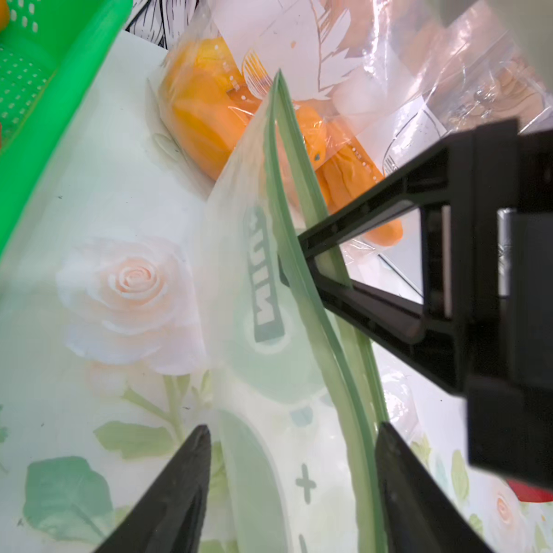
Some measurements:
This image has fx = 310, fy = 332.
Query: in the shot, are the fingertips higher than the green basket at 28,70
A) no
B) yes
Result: A)
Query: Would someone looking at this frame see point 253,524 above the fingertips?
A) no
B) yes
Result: A)
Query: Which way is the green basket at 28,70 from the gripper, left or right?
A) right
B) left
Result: B)
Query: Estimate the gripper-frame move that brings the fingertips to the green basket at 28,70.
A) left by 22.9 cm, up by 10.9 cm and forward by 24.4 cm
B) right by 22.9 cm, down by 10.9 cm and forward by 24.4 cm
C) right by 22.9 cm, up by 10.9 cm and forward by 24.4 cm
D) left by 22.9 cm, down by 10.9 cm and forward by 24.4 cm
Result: A)
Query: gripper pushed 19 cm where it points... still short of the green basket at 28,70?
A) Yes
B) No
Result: A)
